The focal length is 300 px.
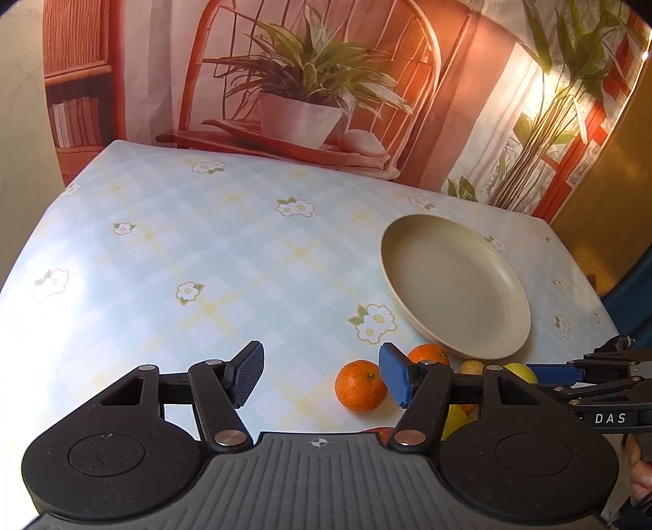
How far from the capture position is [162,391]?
8.3 centimetres

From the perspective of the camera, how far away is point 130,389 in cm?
7.8

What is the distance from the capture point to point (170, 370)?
19.5cm

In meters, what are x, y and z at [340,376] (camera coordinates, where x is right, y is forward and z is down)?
(0.014, 0.203, 0.069)

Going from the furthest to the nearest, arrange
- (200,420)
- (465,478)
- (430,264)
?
(430,264) → (200,420) → (465,478)

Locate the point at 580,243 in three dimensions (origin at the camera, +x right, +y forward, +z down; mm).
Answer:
(744, 631, -92)

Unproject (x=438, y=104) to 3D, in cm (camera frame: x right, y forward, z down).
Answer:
(20.9, 44.9, -30.3)

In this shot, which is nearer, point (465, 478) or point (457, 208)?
point (465, 478)

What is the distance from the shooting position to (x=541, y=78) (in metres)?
0.378

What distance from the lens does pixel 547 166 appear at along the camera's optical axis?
529 millimetres

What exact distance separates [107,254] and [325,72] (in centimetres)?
40.2

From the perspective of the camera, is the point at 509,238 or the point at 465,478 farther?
the point at 509,238

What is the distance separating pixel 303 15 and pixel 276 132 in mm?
213

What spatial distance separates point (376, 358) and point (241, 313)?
117 mm

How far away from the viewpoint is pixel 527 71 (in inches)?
14.64

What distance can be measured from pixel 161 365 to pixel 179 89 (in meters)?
0.450

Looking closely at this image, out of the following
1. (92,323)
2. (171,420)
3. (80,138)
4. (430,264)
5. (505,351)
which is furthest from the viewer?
(80,138)

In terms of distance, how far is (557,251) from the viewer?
0.475 m

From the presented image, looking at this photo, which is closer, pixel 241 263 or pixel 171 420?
pixel 171 420

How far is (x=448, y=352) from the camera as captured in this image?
245 mm

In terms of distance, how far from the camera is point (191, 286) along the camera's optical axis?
0.247 m

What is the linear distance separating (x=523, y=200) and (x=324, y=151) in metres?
0.497

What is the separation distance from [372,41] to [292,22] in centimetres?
12.5
